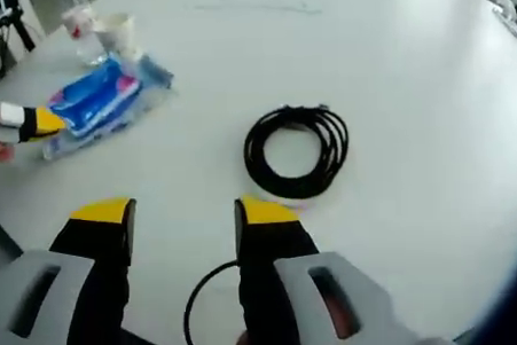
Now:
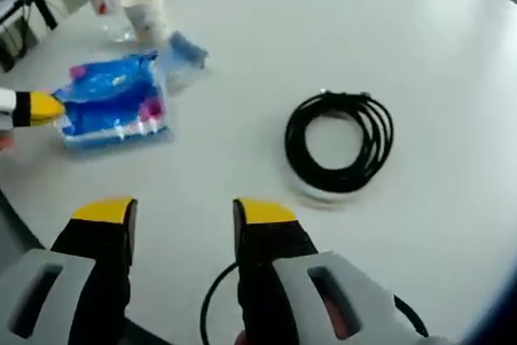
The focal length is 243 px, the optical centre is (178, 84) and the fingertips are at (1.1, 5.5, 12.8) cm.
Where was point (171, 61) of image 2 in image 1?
[141, 82]
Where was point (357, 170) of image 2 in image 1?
[315, 177]
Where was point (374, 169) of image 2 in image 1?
[331, 175]
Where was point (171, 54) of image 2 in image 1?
[141, 76]
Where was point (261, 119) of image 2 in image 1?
[224, 135]
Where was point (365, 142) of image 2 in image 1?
[323, 151]
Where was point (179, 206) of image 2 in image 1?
[154, 216]
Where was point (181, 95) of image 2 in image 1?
[150, 115]
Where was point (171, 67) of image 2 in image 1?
[141, 87]
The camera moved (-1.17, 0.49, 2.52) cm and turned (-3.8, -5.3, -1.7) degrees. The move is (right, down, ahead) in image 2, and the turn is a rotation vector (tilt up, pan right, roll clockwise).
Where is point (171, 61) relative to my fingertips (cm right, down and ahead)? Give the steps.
Same point in image 1: (141, 82)
Lens distortion: small
With the camera's turn undone = (141, 82) rotated by (3.8, 5.3, 1.7) degrees = (164, 65)
Shift in x = 164 - 171 = -7 px, too small to triangulate
Depth by eye ≈ 34.0 cm
Right of the camera = (x - centre x) * depth / focal length = (171 - 178) * 34.0 / 243 = -1.0 cm
Down from the camera = (y - centre y) * depth / focal length = (61 - 84) * 34.0 / 243 = -3.2 cm
Offset = (right, down, depth) - fingertips = (-1.0, -3.2, 34.0) - (1.1, 5.5, 12.8) = (-2.1, -8.7, 21.2) cm
Between the fingers? no
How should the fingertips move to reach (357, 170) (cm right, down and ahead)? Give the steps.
Same point in image 1: (315, 177)
Lens distortion: too large to triangulate
Depth by eye ≈ 16.1 cm
Right of the camera ≈ 15.7 cm
Down from the camera ≈ 7.5 cm
Offset = (right, down, depth) - fingertips = (15.7, 7.5, 16.1) - (1.1, 5.5, 12.8) = (14.6, 2.0, 3.3) cm
Between the fingers? no
